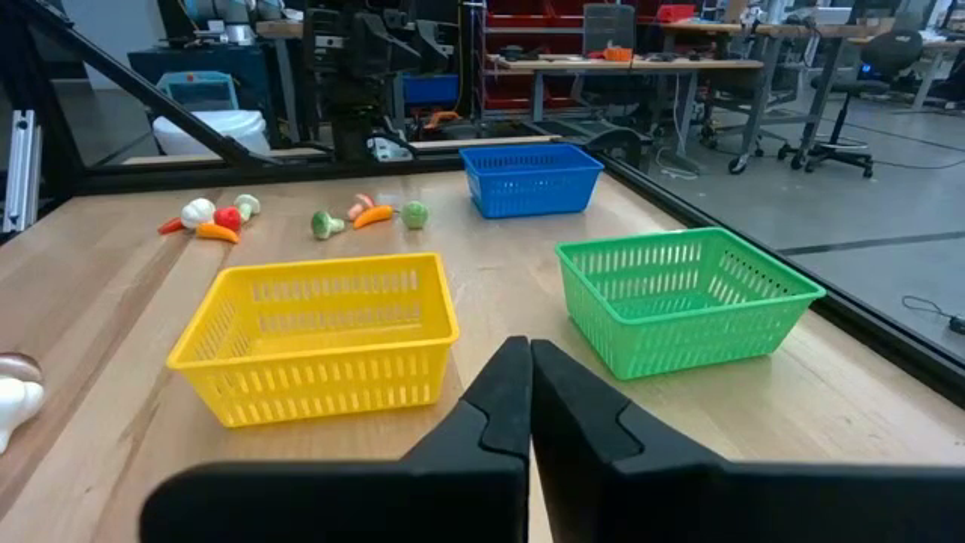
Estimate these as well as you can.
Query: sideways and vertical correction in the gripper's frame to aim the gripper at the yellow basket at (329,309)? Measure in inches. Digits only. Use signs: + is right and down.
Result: (-4.9, 3.7)
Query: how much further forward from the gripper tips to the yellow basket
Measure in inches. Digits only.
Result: 9.1
